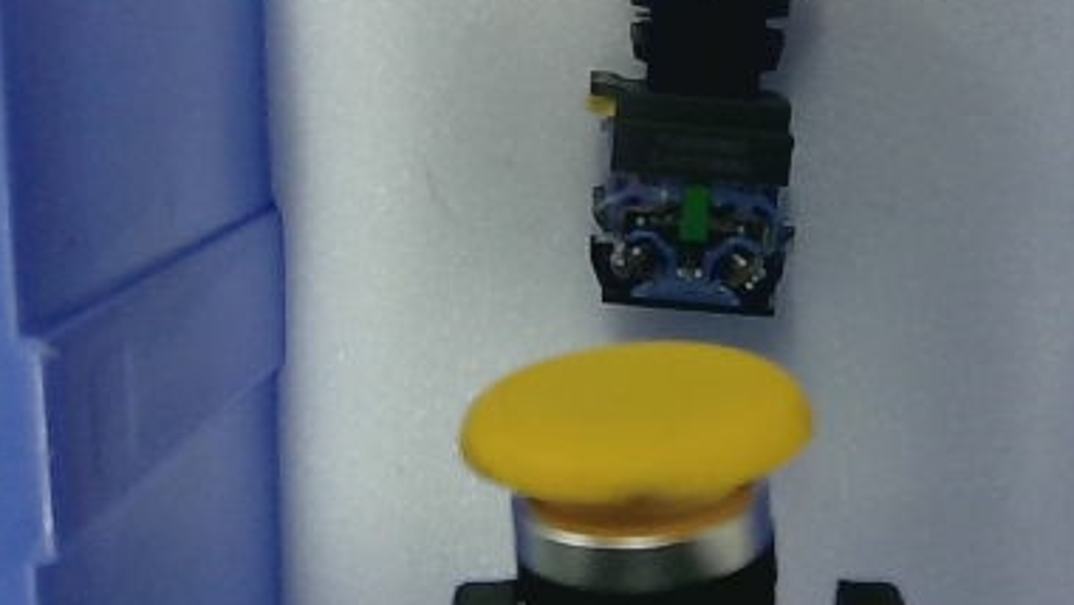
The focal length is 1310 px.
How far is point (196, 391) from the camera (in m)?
0.220
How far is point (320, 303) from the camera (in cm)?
27.0
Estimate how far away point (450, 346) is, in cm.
27.1
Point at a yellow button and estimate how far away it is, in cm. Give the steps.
Location: (626, 425)
Edges: (464, 426), (809, 426)
Apparent size = 809 - 464 = 345 px
Physical size: about 4.0 cm
Depth = focal length * physical size / apparent size = 1310 * 4.0 / 345 = 15.2 cm
